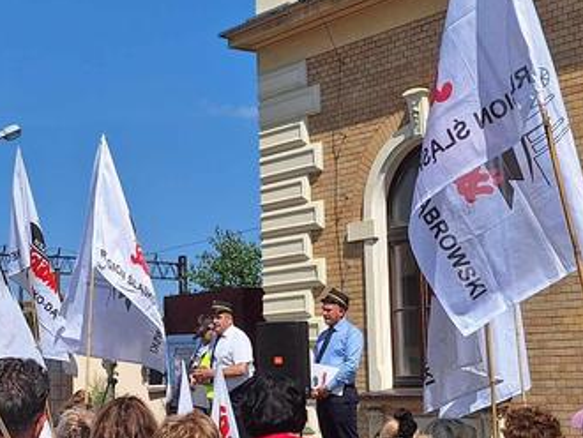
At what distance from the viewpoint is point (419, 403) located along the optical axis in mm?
12907

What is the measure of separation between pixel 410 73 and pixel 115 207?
4194 mm

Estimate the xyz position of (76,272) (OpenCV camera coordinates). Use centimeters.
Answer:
(-187, 47, 1043)

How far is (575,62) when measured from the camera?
1153 centimetres

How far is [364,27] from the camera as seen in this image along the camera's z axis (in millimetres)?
13856

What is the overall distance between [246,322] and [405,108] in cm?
593

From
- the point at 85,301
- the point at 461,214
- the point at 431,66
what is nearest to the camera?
the point at 461,214

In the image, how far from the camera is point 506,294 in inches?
187

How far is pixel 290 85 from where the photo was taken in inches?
586

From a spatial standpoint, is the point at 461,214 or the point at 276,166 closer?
the point at 461,214

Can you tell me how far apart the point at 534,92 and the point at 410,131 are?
834 centimetres

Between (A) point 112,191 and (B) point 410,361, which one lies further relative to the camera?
(B) point 410,361

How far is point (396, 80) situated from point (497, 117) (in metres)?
8.62

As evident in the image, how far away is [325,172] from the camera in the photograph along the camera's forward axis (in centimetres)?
1434

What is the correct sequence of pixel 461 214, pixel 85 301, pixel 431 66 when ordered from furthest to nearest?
pixel 431 66
pixel 85 301
pixel 461 214

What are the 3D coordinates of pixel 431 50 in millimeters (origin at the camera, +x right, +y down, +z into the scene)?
(1493, -1800, 13010)

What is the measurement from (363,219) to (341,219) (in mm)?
400

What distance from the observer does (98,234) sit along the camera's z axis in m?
10.3

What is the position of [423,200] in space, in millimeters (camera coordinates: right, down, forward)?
(535, -75, 4968)

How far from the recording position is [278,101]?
1506 centimetres

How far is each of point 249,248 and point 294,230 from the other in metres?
41.8

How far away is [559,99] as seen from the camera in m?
4.71
